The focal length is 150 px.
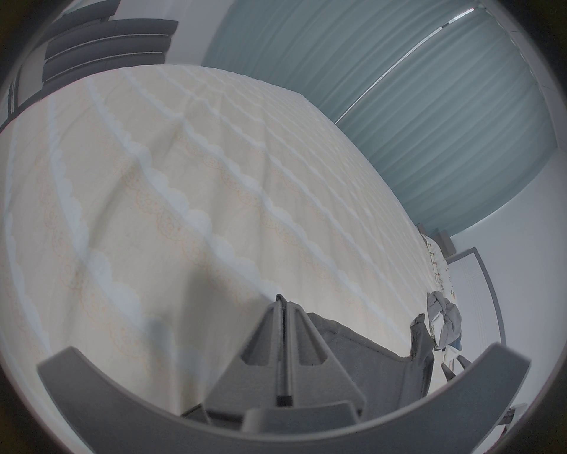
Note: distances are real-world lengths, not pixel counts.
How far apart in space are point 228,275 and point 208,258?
20 mm

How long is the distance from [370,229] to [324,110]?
52.22 inches

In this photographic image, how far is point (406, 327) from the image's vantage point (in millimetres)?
243

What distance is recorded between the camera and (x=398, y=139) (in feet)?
3.257

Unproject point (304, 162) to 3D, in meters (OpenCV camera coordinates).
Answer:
(0.040, -0.125, 0.283)

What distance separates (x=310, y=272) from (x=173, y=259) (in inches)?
5.19

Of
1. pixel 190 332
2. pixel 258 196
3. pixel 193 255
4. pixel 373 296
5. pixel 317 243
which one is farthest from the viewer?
pixel 373 296

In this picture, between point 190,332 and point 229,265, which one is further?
point 229,265

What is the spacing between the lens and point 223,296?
0.341 feet

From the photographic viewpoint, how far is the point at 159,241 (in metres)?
0.092

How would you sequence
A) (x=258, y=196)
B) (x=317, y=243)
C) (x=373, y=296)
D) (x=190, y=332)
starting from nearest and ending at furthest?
(x=190, y=332)
(x=258, y=196)
(x=317, y=243)
(x=373, y=296)

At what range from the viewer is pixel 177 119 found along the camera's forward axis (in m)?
0.151

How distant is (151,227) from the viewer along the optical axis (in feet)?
0.303

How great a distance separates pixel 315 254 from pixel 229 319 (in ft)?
0.391

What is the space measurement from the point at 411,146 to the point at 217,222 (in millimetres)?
1583

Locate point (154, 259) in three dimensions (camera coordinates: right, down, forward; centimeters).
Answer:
(-8.9, 2.2, 8.6)

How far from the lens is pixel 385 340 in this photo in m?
0.185

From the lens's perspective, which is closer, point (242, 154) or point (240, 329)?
point (240, 329)

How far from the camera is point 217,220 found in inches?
5.07

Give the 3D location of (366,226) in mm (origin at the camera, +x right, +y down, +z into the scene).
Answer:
(185, -1, 316)

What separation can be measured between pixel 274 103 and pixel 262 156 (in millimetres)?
338

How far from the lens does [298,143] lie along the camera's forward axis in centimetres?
31.6

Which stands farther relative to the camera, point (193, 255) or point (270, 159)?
point (270, 159)
